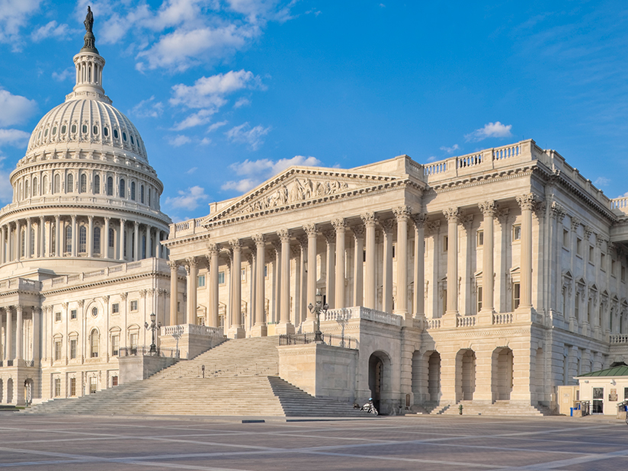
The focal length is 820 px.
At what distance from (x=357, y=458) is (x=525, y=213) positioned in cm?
4056

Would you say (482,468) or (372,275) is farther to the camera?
(372,275)

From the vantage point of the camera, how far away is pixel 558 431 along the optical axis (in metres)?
34.4

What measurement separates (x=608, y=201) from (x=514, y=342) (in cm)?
2254

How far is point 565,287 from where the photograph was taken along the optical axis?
61.6 meters

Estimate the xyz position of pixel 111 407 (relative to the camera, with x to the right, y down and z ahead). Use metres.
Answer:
(-12.89, 10.95, 51.78)

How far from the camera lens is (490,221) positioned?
193 ft

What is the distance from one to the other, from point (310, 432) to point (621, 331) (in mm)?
51562

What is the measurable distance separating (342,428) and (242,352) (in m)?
29.1

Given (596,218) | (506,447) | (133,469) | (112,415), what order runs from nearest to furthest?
(133,469)
(506,447)
(112,415)
(596,218)

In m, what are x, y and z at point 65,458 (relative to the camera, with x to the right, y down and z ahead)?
(-5.63, 5.06, 18.42)

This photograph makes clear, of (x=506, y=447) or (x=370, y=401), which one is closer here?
(x=506, y=447)

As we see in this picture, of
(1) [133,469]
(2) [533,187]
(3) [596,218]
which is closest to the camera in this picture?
(1) [133,469]

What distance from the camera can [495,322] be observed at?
5732cm

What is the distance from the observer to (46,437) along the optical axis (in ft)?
84.5

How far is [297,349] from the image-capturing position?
168 ft

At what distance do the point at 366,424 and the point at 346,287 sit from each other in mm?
31444

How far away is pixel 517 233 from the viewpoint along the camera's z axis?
61134mm

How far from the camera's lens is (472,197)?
198 feet

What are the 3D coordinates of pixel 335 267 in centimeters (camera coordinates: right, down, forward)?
(176, 263, 6679)

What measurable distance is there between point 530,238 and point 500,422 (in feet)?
57.9

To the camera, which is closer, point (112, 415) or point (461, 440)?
point (461, 440)

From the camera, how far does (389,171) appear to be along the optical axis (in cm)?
6263
